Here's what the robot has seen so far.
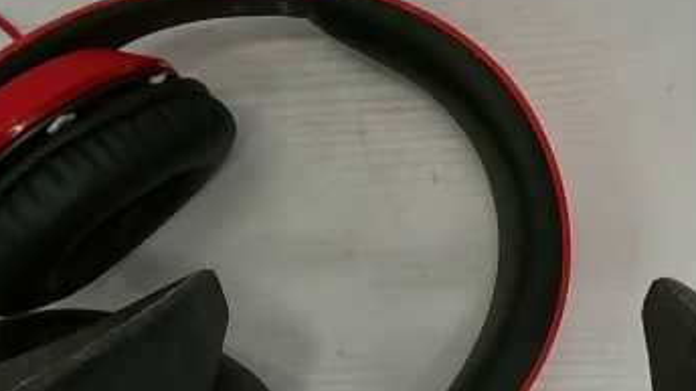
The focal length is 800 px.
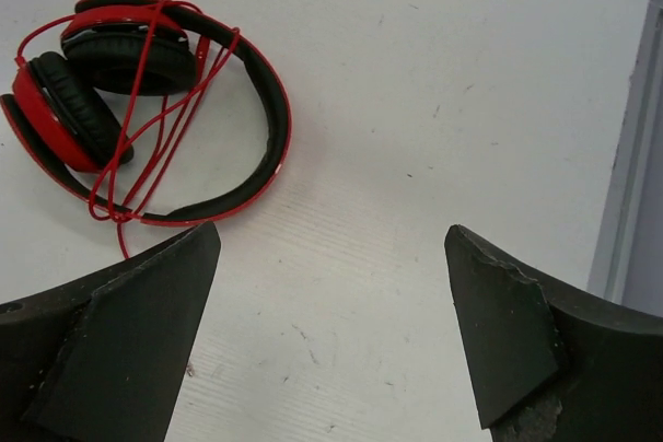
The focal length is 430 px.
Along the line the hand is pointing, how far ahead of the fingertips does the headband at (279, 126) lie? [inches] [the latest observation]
Only counting the approach direction, the headband at (279, 126) is forward of the fingertip plane by 7 in.

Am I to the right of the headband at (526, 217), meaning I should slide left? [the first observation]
nope

